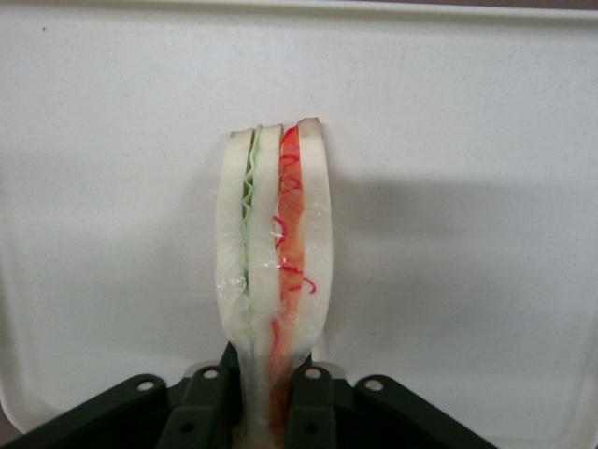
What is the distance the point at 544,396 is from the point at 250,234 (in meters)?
0.22

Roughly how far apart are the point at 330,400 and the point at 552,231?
168mm

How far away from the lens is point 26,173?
0.649 feet

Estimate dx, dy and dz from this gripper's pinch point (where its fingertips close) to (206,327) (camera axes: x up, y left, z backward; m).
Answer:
(-0.008, 0.046, -0.059)

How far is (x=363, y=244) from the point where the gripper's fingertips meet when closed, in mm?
76

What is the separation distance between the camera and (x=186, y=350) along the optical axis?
227 mm

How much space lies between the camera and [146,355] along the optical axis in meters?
0.23

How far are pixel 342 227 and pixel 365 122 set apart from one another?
5.7 cm

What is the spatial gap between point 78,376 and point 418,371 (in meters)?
0.22

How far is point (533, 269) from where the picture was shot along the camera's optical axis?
204 mm

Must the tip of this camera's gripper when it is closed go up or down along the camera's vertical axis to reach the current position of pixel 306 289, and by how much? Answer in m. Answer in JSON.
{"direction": "up", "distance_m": 0.031}

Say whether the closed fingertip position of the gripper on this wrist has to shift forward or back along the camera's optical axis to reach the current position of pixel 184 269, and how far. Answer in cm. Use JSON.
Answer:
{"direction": "forward", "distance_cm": 4.8}

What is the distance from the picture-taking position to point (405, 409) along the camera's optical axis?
98 millimetres

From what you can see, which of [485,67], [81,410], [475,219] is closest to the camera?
[81,410]

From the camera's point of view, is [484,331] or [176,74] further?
[484,331]

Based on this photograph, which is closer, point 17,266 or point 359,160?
point 359,160

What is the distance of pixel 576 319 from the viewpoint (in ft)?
0.70

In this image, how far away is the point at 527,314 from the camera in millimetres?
213

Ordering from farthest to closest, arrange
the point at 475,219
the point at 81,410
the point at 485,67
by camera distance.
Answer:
the point at 475,219, the point at 485,67, the point at 81,410

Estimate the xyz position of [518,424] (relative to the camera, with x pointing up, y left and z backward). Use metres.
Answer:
(-0.127, -0.141, -0.235)

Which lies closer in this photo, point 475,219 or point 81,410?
point 81,410

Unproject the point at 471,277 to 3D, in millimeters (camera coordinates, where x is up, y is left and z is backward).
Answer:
(-27, -97, -207)

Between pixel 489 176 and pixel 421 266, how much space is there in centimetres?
6.0

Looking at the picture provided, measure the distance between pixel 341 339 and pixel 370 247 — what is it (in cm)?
6.1

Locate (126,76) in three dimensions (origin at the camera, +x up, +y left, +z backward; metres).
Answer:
(0.078, 0.089, -0.182)

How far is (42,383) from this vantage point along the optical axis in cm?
23.7

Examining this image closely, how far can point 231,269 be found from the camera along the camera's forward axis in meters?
0.13
